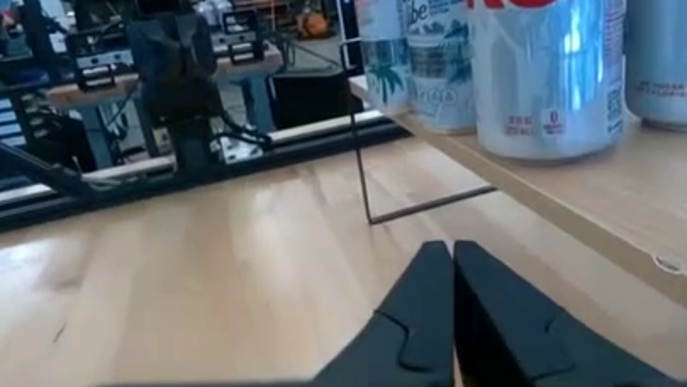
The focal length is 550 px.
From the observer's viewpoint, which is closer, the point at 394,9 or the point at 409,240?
the point at 394,9

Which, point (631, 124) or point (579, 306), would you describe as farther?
point (579, 306)

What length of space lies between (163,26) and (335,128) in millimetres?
319

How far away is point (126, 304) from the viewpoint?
48.9 cm

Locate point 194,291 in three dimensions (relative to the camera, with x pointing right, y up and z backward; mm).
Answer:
(-127, -83, -489)

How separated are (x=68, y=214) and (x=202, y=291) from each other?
331 mm

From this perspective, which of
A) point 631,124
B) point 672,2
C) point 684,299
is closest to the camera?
point 684,299

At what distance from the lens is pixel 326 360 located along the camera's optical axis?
0.372 meters

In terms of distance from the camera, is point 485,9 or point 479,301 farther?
point 485,9

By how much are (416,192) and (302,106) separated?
261.7 centimetres

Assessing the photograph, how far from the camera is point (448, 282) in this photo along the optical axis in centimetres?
8.4

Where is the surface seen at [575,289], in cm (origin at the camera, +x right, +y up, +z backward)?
(17.0, -7.0, -38.9)

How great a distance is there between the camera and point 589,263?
1.362 feet

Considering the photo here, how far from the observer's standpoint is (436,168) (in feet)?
2.162

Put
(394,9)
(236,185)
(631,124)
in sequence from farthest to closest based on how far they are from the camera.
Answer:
(236,185) > (394,9) > (631,124)

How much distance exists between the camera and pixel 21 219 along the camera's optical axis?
28.15 inches

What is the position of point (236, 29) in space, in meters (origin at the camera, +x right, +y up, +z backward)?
(-0.119, 0.185, -0.626)

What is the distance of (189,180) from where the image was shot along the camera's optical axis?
0.746 m

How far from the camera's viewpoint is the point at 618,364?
59 millimetres

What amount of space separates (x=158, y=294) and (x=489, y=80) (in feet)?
1.208

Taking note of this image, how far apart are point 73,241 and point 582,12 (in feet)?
1.971

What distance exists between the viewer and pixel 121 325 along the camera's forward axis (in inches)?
18.06

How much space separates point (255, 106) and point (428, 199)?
165.3cm
